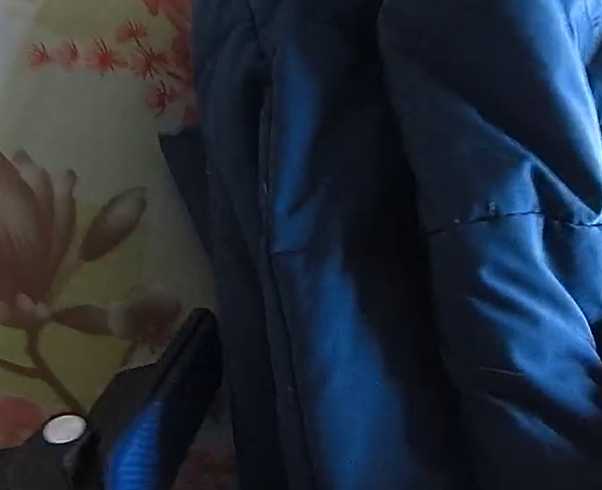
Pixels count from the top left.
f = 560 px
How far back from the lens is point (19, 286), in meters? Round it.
0.12 meters
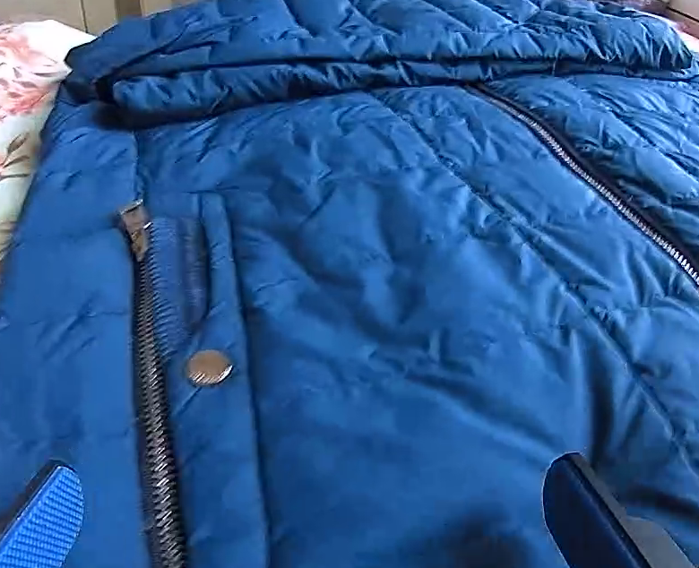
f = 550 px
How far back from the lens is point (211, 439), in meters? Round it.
0.13 meters
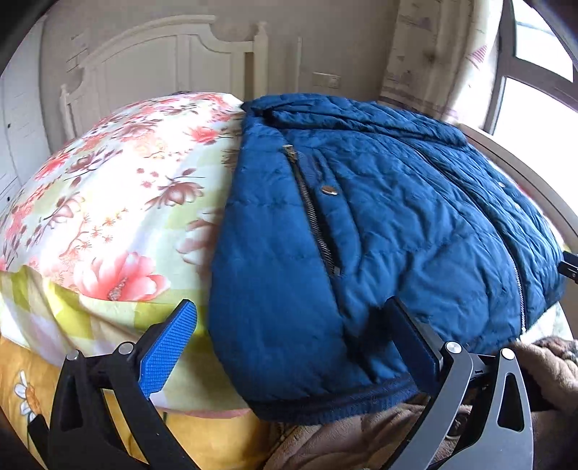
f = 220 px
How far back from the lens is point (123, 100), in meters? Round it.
0.84 meters
